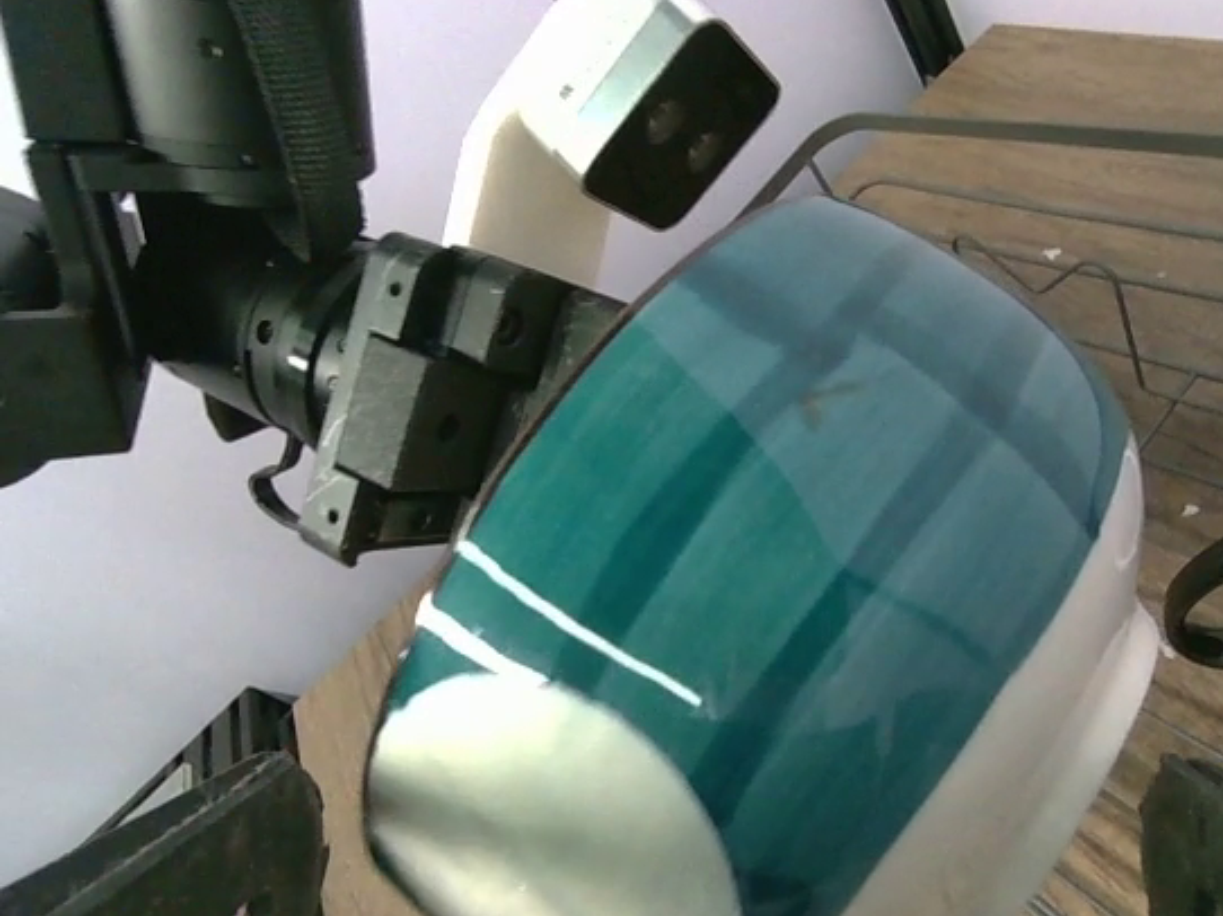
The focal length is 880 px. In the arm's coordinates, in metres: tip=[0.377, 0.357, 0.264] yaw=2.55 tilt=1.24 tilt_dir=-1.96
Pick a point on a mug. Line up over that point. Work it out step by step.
Mug: at (770, 684)
Going straight down, the gripper lands at: (732, 809)
Error right in the picture ≈ 0.016 m
Error up in the picture ≈ 0.000 m
Picture right, in the arm's axes = (cos(yaw), sin(yaw)) = (cos(2.55), sin(2.55)) = (-0.830, 0.558)
Picture up, in the arm's axes = (-sin(yaw), cos(yaw)) = (-0.558, -0.830)
Move = error right × picture right + error up × picture up = 0.016 × (-0.830, 0.558) + 0.000 × (-0.558, -0.830) = (-0.013, 0.009) m
Target = tip + move = (0.377, 0.357) + (-0.013, 0.009) = (0.364, 0.366) m
Distance to move = √((-0.013)² + 0.009²) = 0.016 m
Lined up before moving (within 0.02 m)? 0.016 < 0.02, so yes
